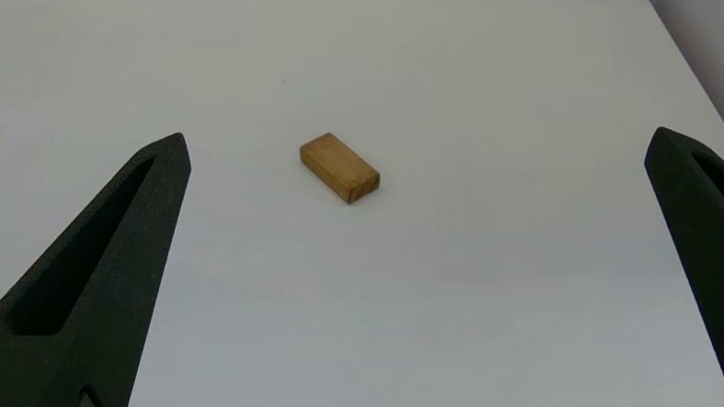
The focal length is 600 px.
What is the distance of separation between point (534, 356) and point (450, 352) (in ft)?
0.157

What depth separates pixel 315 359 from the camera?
1.101 feet

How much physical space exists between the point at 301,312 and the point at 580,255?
0.186 metres

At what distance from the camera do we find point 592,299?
14.46 inches

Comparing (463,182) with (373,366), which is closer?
(373,366)

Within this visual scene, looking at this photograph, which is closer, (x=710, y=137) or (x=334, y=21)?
(x=710, y=137)

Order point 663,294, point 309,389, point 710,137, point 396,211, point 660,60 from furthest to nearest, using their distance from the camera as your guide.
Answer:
1. point 660,60
2. point 710,137
3. point 396,211
4. point 663,294
5. point 309,389

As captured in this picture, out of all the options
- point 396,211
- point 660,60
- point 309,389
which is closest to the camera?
point 309,389

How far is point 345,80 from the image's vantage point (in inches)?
21.37

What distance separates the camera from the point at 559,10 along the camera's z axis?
652mm

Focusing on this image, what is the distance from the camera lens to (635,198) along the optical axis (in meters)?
0.433

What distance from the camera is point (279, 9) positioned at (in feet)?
2.119

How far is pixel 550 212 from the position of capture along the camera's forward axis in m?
0.423

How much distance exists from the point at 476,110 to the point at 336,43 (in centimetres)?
16.7

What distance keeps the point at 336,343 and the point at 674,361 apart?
0.191 meters

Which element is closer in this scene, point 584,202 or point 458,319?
point 458,319

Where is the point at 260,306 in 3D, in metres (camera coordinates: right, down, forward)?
(-0.061, 0.062, 0.361)

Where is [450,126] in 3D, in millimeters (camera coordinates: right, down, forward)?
(74, -64, 494)

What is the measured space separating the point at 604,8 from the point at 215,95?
442mm

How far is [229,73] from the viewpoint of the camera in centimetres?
54.8

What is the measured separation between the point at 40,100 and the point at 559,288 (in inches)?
17.81

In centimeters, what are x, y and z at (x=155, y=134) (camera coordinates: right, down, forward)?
(-16.7, -5.6, 47.8)

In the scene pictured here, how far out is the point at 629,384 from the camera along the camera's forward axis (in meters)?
0.327
